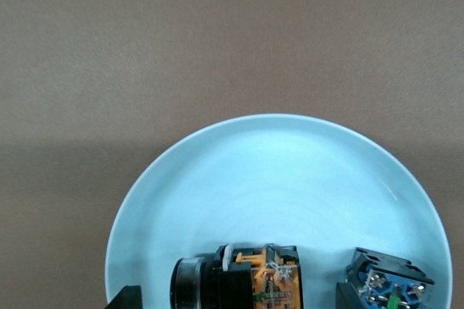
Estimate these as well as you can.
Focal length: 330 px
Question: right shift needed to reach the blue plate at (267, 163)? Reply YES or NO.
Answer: YES.

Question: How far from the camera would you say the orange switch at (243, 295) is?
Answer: I'd say 16.3 centimeters.

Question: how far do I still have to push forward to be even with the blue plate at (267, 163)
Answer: Around 2.4 centimeters forward.

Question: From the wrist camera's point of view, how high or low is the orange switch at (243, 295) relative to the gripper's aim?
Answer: Should be 0.2 centimeters down.

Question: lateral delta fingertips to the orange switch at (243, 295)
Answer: Estimate: 0.1 centimeters to the right.

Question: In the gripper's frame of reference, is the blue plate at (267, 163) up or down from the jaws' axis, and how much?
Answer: The gripper should go 6.2 centimeters up.

